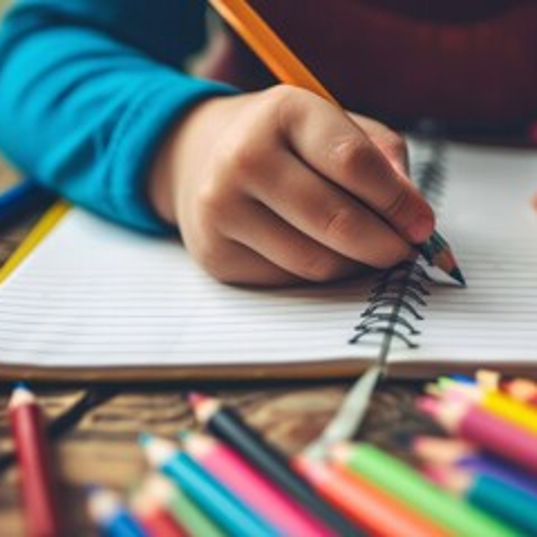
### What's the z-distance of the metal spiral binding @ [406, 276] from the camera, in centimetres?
The camera is 40.4 cm from the metal spiral binding @ [406, 276].

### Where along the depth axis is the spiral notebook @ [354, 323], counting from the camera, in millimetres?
It's 380 mm away.

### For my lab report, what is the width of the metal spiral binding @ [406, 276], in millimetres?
It measures about 12 mm.

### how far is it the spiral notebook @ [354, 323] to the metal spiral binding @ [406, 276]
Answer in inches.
Straight line: 1.3 in.

